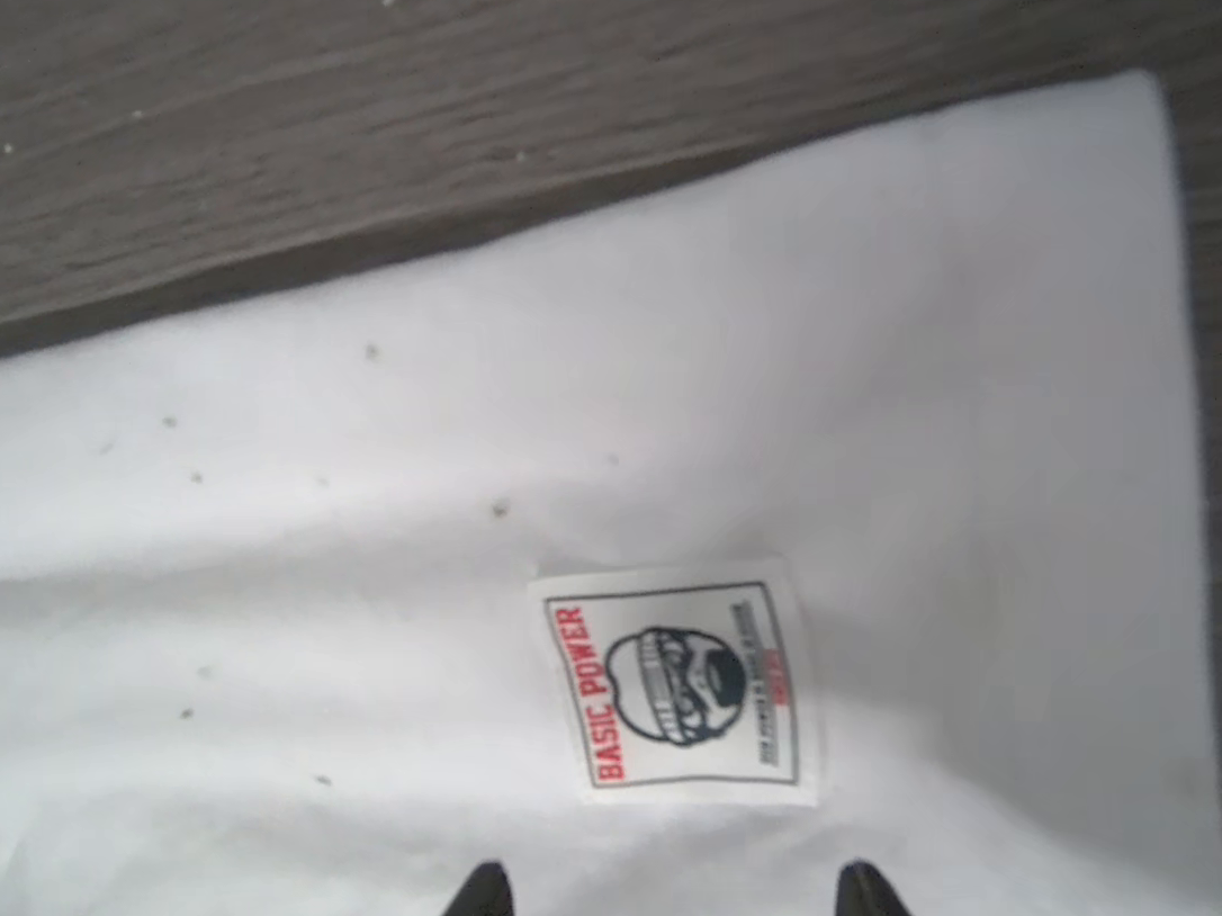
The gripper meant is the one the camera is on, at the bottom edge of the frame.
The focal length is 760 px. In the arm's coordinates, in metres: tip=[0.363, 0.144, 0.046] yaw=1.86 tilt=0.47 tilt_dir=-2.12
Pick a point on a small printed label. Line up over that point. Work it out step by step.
Small printed label: pixel (683, 687)
Where the gripper would land: (742, 767)
Offset right in the image: about -0.009 m
Offset up in the image: about 0.012 m
Image right, in the arm's axes = (cos(yaw), sin(yaw)) = (cos(1.86), sin(1.86)) = (-0.285, 0.958)
Image up, in the arm's axes = (-sin(yaw), cos(yaw)) = (-0.958, -0.285)
Move = offset right * image right + offset up * image up = -0.009 * (-0.285, 0.958) + 0.012 * (-0.958, -0.285) = (-0.009, -0.012) m
Target = tip + move = (0.363, 0.144) + (-0.009, -0.012) = (0.354, 0.132) m
Length of the move = sqrt((-0.009)^2 + (-0.012)^2) = 0.015 m
Lined up before moving (within 0.02 m)? 0.015 < 0.02, so yes
